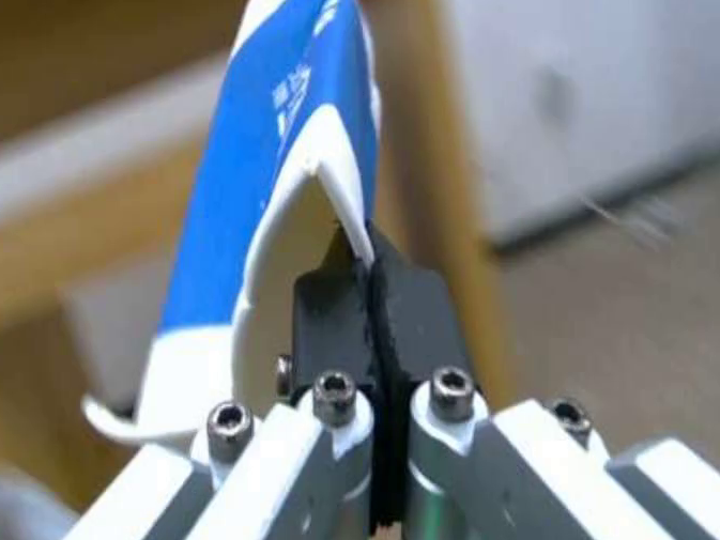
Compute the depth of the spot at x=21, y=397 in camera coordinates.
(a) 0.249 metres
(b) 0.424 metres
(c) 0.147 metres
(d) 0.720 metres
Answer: d
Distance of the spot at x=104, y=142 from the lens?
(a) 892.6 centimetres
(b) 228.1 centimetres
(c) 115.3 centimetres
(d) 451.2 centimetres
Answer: c
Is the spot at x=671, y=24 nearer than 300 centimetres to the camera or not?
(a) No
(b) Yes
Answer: b
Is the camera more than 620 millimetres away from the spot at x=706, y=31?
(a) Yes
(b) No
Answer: a
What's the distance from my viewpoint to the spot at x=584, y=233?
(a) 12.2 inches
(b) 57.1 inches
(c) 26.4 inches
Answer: b
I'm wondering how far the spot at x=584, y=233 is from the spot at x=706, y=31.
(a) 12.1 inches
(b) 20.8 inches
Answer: b
